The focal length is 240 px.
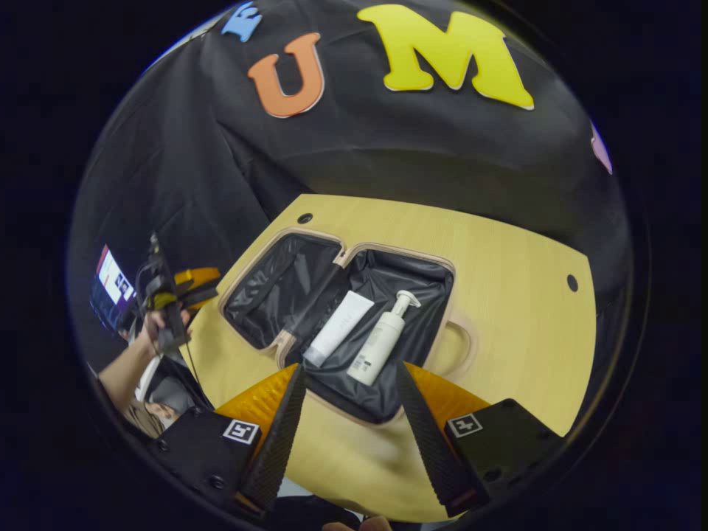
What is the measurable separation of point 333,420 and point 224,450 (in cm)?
40.6

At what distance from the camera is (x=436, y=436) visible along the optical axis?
65mm

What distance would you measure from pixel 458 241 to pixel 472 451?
0.574 meters

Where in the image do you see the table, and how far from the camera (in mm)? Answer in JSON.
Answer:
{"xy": [524, 310], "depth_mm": 396}

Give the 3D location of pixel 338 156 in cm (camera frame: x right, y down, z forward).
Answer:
(-3.7, -33.1, 58.8)

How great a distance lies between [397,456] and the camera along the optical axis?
289 mm

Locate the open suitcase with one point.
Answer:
[287, 287]

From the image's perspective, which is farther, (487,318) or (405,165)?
(405,165)

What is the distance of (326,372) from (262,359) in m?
0.152

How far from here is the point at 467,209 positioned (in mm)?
685

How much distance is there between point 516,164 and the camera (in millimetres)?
468

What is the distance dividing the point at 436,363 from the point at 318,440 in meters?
0.280

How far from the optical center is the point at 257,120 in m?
0.481

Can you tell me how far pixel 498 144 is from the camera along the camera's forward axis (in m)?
0.455

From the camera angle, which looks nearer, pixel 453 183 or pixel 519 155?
pixel 519 155

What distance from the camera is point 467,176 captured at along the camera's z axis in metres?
0.584

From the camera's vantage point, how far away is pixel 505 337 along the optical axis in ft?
1.238

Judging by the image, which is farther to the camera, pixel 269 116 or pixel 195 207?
pixel 195 207

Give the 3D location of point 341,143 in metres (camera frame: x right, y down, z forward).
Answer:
(-0.027, -0.360, 0.555)
